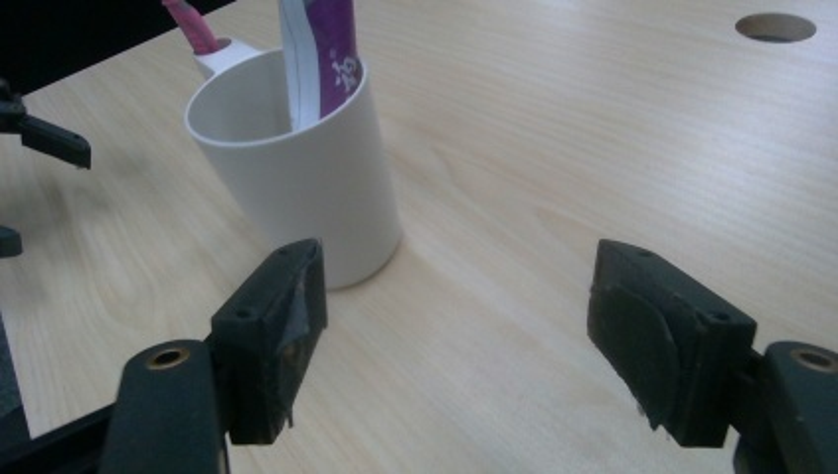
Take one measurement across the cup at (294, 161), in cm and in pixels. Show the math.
Real size ~ 6.3 cm
Opposite edges: (223, 177), (379, 144)
Size in the image = sqrt((379 - 223)**2 + (177 - 144)**2) = 159 px
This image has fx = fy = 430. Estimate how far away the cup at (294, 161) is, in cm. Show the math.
Distance from the camera = focal length * real size / size in the image = 430 * 6.3 / 159 = 17.0 cm
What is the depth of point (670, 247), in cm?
21.0
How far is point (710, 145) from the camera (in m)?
0.252
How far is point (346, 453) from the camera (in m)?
0.170
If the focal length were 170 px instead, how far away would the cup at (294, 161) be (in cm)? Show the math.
Distance from the camera = focal length * real size / size in the image = 170 * 6.3 / 159 = 6.7 cm
